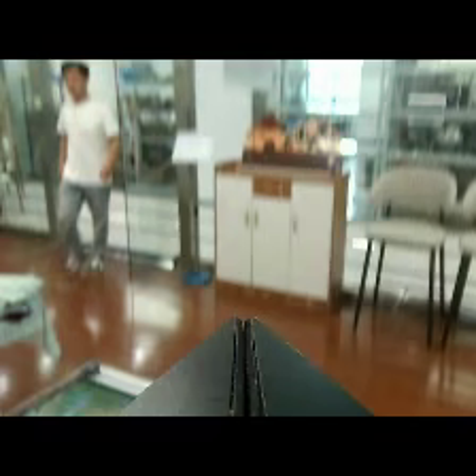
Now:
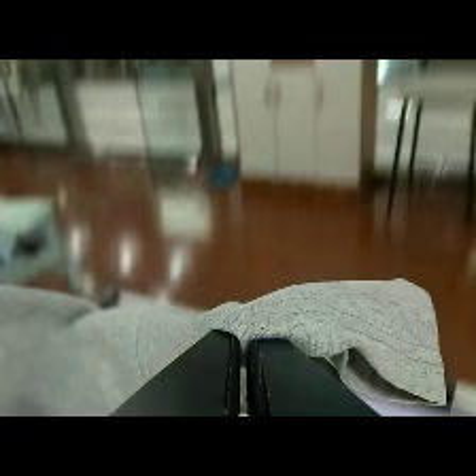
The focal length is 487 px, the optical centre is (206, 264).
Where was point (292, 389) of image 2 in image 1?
on the gripper
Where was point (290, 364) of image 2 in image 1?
on the gripper
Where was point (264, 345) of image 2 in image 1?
on the gripper
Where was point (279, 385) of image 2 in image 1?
on the gripper
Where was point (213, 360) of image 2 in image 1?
on the gripper
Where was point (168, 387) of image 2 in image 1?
on the gripper
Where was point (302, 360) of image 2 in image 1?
on the gripper
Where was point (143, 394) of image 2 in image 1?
on the gripper
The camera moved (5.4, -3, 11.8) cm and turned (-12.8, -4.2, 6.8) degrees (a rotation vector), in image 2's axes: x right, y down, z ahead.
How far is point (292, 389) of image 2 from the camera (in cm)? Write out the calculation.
Same point in image 1: it moves with the camera, so can't triangulate
Depth ≈ 11.6 cm
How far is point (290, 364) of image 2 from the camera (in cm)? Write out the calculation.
Same point in image 1: it moves with the camera, so can't triangulate
Depth ≈ 13.1 cm
